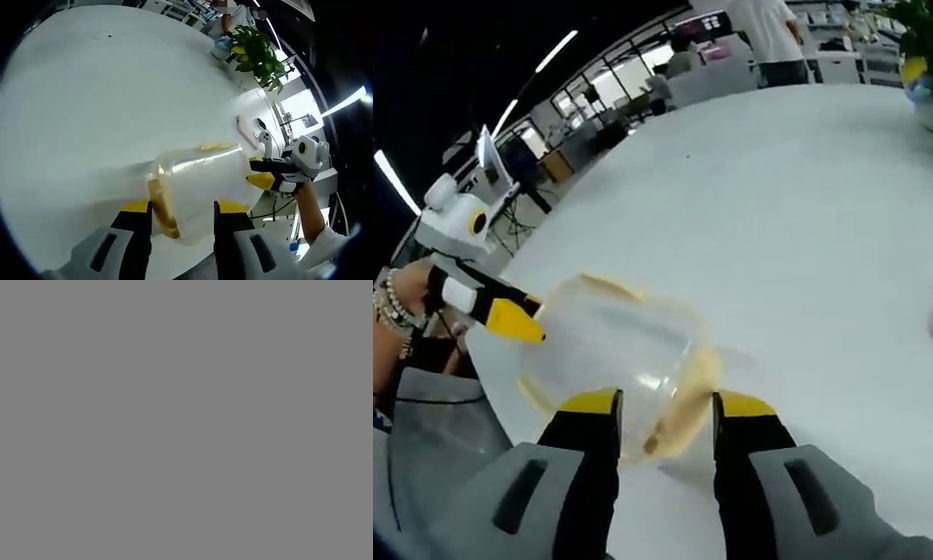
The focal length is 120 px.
- how far is it the point at (135, 108) to the counter near (105, 105)
- about 5.3 centimeters
- how far is it the point at (103, 55) to the point at (265, 158)
- about 41.7 centimeters
- how far is it the point at (183, 97) to the point at (209, 244)
- about 32.7 centimeters
- how far is it the point at (188, 103) to the point at (99, 118)
- about 19.2 centimeters
